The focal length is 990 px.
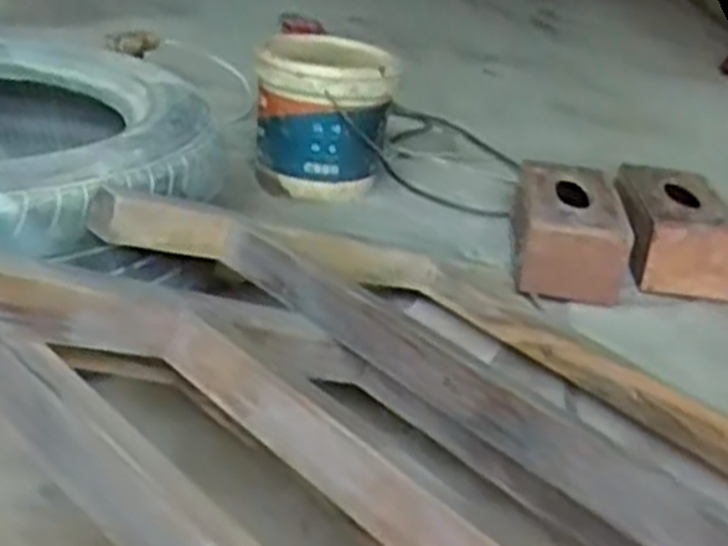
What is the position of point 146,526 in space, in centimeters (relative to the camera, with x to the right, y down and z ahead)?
(-10.6, 12.3, 47.9)

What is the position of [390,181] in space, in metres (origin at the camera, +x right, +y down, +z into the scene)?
(0.041, -0.145, 1.580)

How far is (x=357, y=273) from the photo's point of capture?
1087mm

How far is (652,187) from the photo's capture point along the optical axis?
1.418 meters

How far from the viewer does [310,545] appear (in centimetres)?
80.6

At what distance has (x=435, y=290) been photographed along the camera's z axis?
1.125 meters

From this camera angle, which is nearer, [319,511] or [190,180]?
[319,511]

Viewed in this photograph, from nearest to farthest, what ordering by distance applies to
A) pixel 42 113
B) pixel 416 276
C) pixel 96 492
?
pixel 96 492 → pixel 416 276 → pixel 42 113

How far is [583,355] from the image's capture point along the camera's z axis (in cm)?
98.1

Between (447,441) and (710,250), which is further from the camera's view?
(710,250)

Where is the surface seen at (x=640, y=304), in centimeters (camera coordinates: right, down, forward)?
(36.3, 4.1, 130.9)

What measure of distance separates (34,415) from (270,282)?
1.110 feet

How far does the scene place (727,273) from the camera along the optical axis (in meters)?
1.305

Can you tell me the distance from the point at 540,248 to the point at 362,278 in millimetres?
265

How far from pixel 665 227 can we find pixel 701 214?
0.051 metres

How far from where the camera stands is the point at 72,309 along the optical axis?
0.633 m

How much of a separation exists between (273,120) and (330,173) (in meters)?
0.119

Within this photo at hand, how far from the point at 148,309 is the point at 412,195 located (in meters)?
0.978

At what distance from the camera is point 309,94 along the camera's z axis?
57.69 inches

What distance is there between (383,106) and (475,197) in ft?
1.174

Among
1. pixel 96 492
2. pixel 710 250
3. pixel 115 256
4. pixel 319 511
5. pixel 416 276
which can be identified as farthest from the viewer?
pixel 710 250

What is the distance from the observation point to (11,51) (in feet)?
4.592
